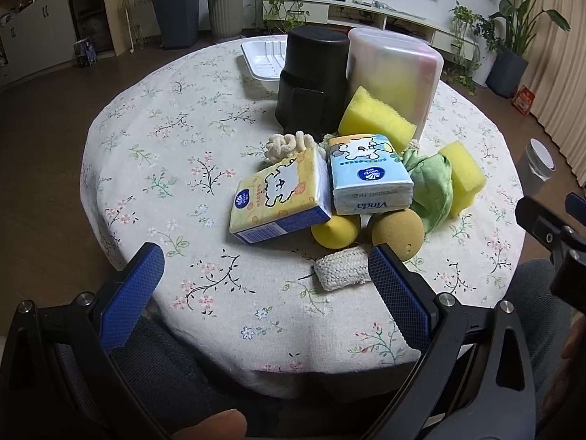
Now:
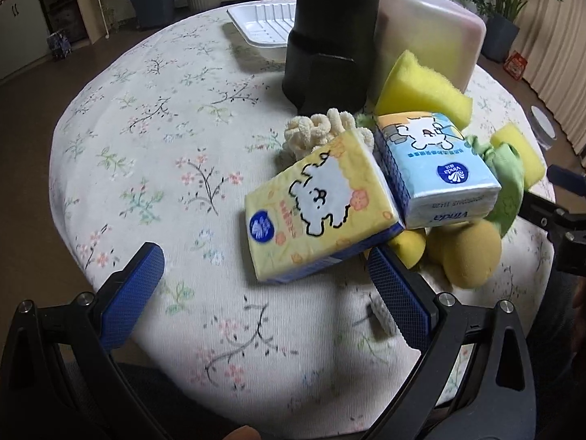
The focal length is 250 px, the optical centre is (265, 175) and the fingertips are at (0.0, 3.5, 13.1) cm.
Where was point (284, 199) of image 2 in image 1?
[260, 183]
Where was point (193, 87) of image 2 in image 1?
[207, 107]
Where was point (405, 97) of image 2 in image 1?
[356, 123]
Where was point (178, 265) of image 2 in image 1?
[180, 225]
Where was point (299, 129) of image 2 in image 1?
[273, 144]
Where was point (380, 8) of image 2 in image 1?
[351, 53]
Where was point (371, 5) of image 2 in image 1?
[341, 50]
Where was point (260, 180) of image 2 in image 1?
[246, 175]
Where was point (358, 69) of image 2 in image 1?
[329, 100]
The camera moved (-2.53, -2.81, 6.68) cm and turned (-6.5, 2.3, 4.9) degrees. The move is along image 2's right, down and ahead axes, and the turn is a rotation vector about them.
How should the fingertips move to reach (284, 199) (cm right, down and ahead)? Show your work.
Match in image 1: (260, 183)
Lens distortion: small
Without the rotation = (260, 183) rotated by (6.5, -2.3, -4.9) degrees = (249, 155)
Disparity in y = 155 - 199 = -44 px
Pixels from centre = 155 - 175 = -20 px
Depth = (focal length * move down - pixels from centre * move ahead) / disparity = (250 * (-2.81) - (-20) * 6.68) / (-44) = (-702.5 - (-133.6)) / (-44) = -568.9 / (-44) = 12.9 cm
Right of the camera = (x - centre x) * depth / focal length = (284 - 265) * 12.9 / 250 = 1.0 cm
Down from the camera = (y - centre y) * depth / focal length = (199 - 175) * 12.9 / 250 = 1.2 cm
From the fingertips = (right, down, depth) - fingertips = (1.0, 1.2, 12.9) - (0.0, 3.5, 13.1) = (1.0, -2.3, -0.2) cm
Between the fingers? no
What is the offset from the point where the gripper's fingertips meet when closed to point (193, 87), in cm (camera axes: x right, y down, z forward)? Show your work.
Match in image 1: (207, 107)
Lens distortion: small
Without the rotation = (207, 107) rotated by (6.5, -2.3, -4.9) degrees = (187, 81)
Disparity in x = 187 - 193 = -6 px, too small to triangulate
Estimated depth ≈ 24.6 cm
Right of the camera ≈ -7.6 cm
Down from the camera ≈ -9.3 cm
From the fingertips = (right, down, depth) - fingertips = (-7.6, -9.3, 24.6) - (0.0, 3.5, 13.1) = (-7.6, -12.8, 11.5) cm
Between the fingers? no
